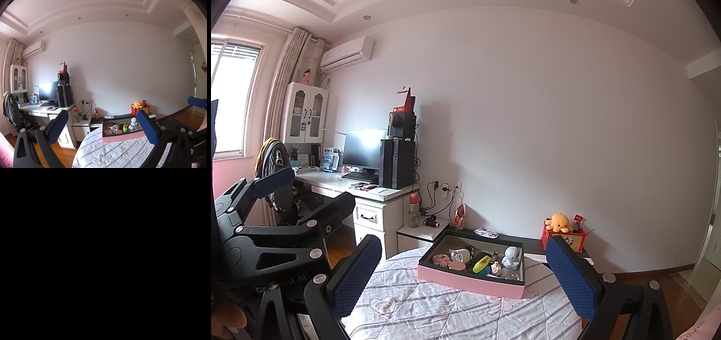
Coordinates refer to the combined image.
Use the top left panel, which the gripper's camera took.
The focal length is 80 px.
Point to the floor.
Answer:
[61,155]

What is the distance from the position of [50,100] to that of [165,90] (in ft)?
8.651

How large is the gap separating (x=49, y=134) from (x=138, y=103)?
5.031 ft

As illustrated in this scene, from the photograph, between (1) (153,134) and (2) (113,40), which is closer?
(1) (153,134)

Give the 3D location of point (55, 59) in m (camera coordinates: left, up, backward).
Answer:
(1.098, 0.563, -1.596)

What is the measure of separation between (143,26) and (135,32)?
398 millimetres

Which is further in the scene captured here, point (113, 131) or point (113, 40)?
point (113, 40)

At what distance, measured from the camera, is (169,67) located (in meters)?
1.615

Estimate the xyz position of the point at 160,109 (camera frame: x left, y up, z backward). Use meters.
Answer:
(-1.372, -0.601, -1.586)

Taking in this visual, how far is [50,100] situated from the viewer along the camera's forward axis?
140.5 cm

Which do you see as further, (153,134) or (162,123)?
(162,123)

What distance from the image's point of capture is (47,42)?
1606 mm

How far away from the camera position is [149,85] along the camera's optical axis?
1596 millimetres

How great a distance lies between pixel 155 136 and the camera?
0.194 feet

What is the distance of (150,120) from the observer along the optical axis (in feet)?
0.266

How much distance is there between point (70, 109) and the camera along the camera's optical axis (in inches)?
50.08

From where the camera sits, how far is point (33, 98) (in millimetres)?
1506

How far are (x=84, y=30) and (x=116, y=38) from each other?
0.793 meters
